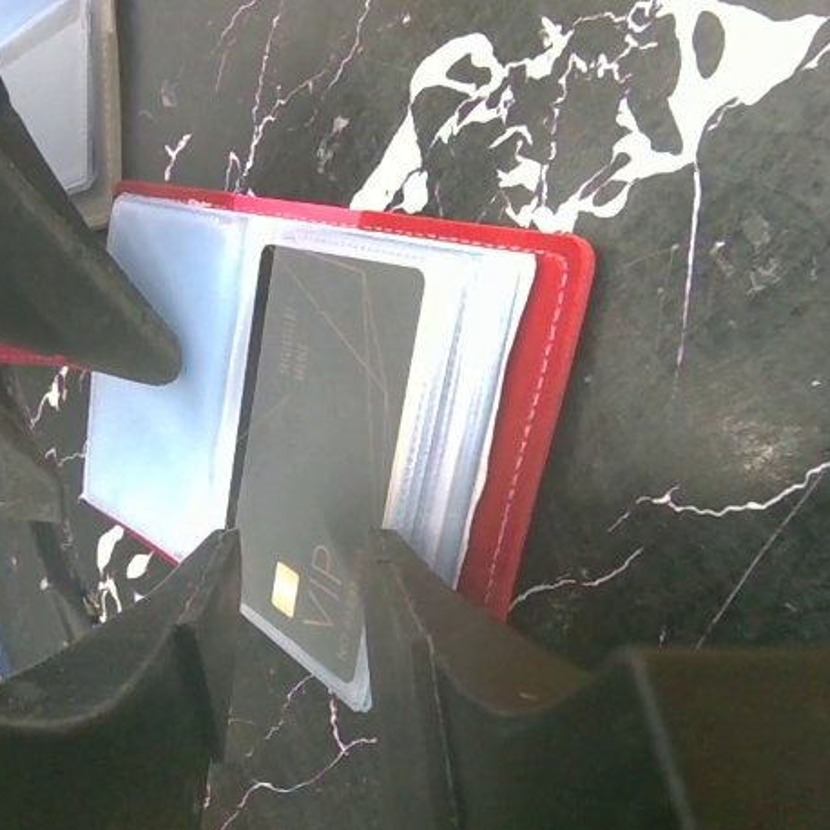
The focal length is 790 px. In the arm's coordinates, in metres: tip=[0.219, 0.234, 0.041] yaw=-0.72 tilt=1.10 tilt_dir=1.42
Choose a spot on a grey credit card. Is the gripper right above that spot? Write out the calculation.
Grey credit card: pixel (339, 303)
Spot straight below the gripper: (405, 528)
Offset right in the image ≈ -0.004 m
Offset up in the image ≈ 0.047 m
Image right, in the arm's axes = (cos(yaw), sin(yaw)) = (cos(-0.72), sin(-0.72)) = (0.752, -0.659)
Image up, in the arm's axes = (-sin(yaw), cos(yaw)) = (0.659, 0.752)
Move = offset right × image right + offset up × image up = -0.004 × (0.752, -0.659) + 0.047 × (0.659, 0.752) = (0.028, 0.038) m
Goal = tip + move = (0.219, 0.234) + (0.028, 0.038) = (0.247, 0.272) m
Distance to move = √(0.028² + 0.038²) = 0.047 m
Lined up (within 0.02 m)? 0.047 ≥ 0.02, so no
